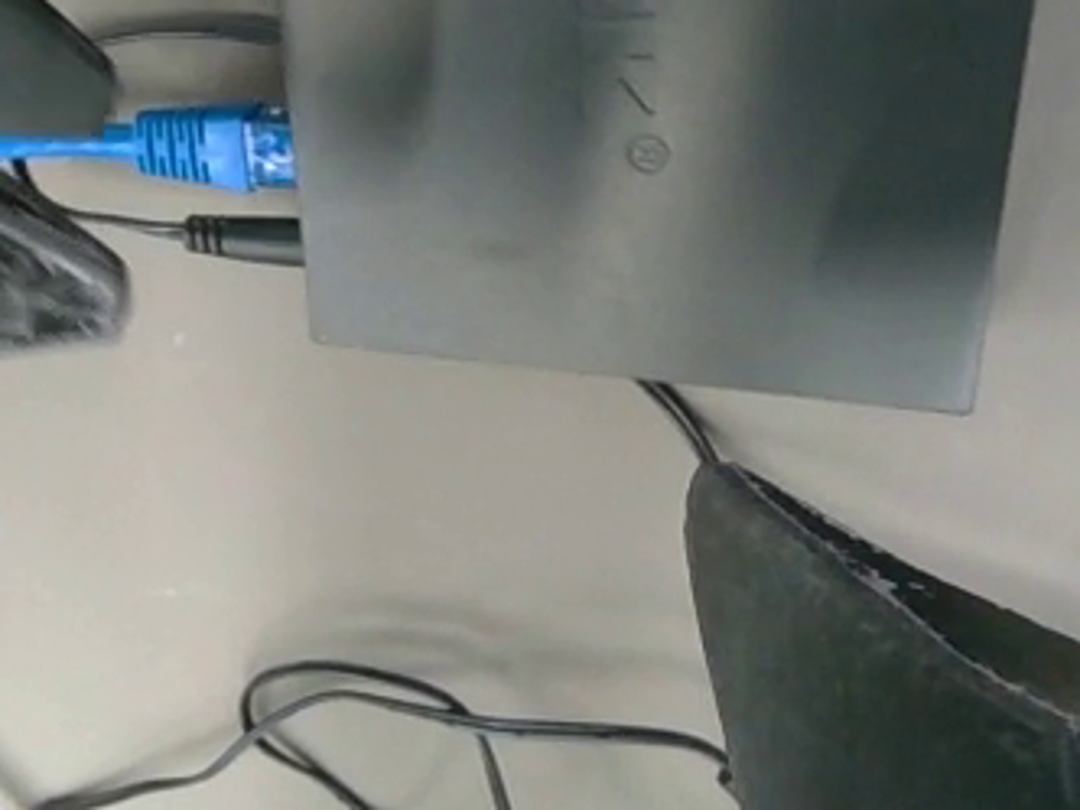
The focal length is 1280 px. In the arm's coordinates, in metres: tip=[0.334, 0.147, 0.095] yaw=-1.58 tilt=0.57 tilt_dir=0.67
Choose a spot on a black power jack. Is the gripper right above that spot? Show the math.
Black power jack: at (245, 242)
Going straight down, the gripper lands at: (470, 310)
Offset right in the picture ≈ -0.041 m
Offset up in the picture ≈ 0.003 m
Picture right, in the arm's axes = (cos(yaw), sin(yaw)) = (cos(-1.58), sin(-1.58)) = (-0.009, -1.000)
Picture up, in the arm's axes = (-sin(yaw), cos(yaw)) = (1.000, -0.009)
Move = offset right × picture right + offset up × picture up = -0.041 × (-0.009, -1.000) + 0.003 × (1.000, -0.009) = (0.003, 0.041) m
Target = tip + move = (0.334, 0.147) + (0.003, 0.041) = (0.337, 0.188) m
Length of the move = √(0.003² + 0.041²) = 0.041 m
Lined up (within 0.02 m)? 0.041 ≥ 0.02, so no
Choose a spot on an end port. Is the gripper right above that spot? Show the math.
End port: at (274, 141)
Going straight down, the gripper lands at: (470, 310)
Offset right in the picture ≈ -0.035 m
Offset up in the picture ≈ 0.021 m
Picture right, in the arm's axes = (cos(yaw), sin(yaw)) = (cos(-1.58), sin(-1.58)) = (-0.009, -1.000)
Picture up, in the arm's axes = (-sin(yaw), cos(yaw)) = (1.000, -0.009)
Move = offset right × picture right + offset up × picture up = -0.035 × (-0.009, -1.000) + 0.021 × (1.000, -0.009) = (0.021, 0.035) m
Target = tip + move = (0.334, 0.147) + (0.021, 0.035) = (0.355, 0.182) m
Length of the move = √(0.021² + 0.035²) = 0.041 m
Lined up (within 0.02 m)? 0.041 ≥ 0.02, so no
